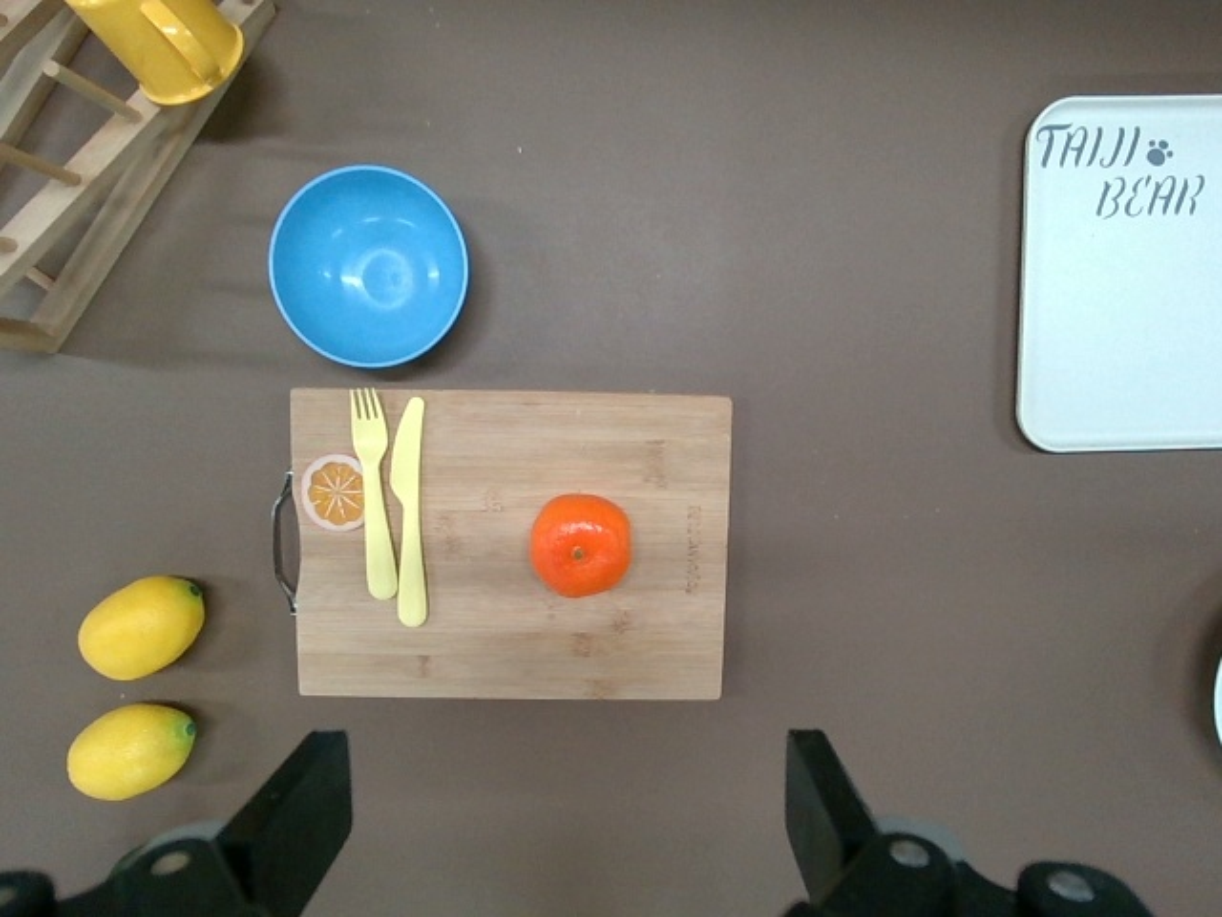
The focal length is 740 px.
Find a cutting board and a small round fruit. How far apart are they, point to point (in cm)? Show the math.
Cutting board: pixel (503, 449), depth ≈ 55.8 cm
Small round fruit: pixel (146, 621), depth ≈ 52.5 cm
Difference across the image ≈ 28.0 cm
Depth difference = 55.8 − 52.5 = 3.3 cm
Straight-line distance = √(difference across the image² + depth difference²) = √(28.0² + 3.3²) = 28.2 cm
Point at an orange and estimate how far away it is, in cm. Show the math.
Location: (583, 533)
Opposite edges: (581, 493), (581, 595)
Size in the image = 595 − 493 = 102 px
Actual size ≈ 7.2 cm
Distance from the camera = focal length × actual size ÷ size in the image = 740 × 7.2 ÷ 102 = 52.2 cm
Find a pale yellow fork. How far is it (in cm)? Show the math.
Location: (371, 440)
Opposite edges: (366, 390), (380, 598)
Size in the image = √((380 − 366)² + (598 − 390)²) = 208 px
Actual size ≈ 15.7 cm
Distance from the camera = focal length × actual size ÷ size in the image = 740 × 15.7 ÷ 208 = 55.9 cm
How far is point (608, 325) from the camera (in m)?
0.563
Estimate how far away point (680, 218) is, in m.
0.556
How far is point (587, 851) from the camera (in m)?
0.604
